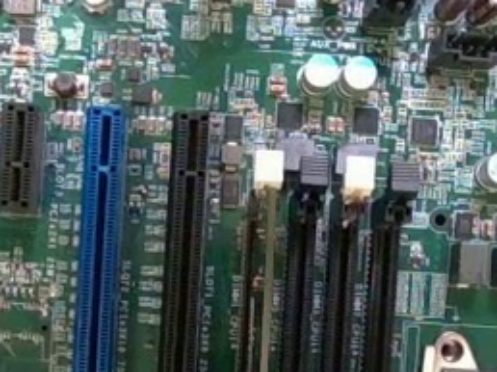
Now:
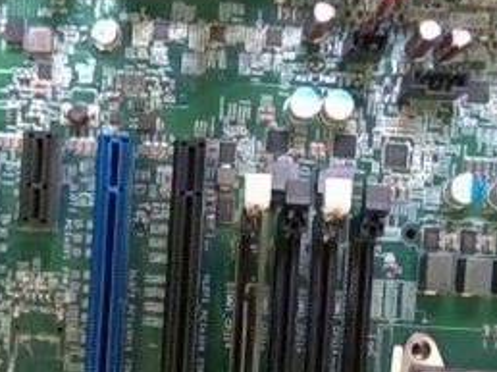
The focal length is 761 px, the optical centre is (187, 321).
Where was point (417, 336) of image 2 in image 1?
[447, 335]
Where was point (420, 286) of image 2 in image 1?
[452, 278]
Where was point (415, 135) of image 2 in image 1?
[445, 109]
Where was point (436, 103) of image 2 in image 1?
[469, 72]
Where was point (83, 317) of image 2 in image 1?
[71, 313]
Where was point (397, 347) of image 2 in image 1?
[425, 348]
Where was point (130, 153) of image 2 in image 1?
[122, 128]
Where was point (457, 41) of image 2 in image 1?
out of view
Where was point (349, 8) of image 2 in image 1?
out of view
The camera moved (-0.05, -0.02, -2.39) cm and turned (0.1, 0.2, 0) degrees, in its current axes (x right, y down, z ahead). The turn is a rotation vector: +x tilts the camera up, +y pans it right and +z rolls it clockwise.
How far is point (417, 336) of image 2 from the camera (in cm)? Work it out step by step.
Match in image 1: (447, 335)
Lens distortion: small
Corrected for the turn = (447, 335) rotated by (-0.1, -0.2, 0) degrees = (444, 336)
Disparity in x = 444 - 417 = 27 px
Pixels from centre = 444 - 187 = 257 px
Depth = (focal length · move right - pixels from centre · move ahead) / disparity = (761 · (-0.05) - 257 · (-2.39)) / 27 = (-38.05 - (-614.23)) / 27 = 576.18 / 27 = 21.3 cm
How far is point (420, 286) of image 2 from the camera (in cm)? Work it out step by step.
Match in image 1: (452, 278)
Lens distortion: small
Corrected for the turn = (452, 278) rotated by (-0.1, -0.2, 0) degrees = (449, 279)
Disparity in x = 449 - 420 = 29 px
Pixels from centre = 449 - 187 = 262 px
Depth = (focal length · move right - pixels from centre · move ahead) / disparity = (761 · (-0.05) - 262 · (-2.39)) / 29 = (-38.05 - (-626.18)) / 29 = 588.13 / 29 = 20.3 cm
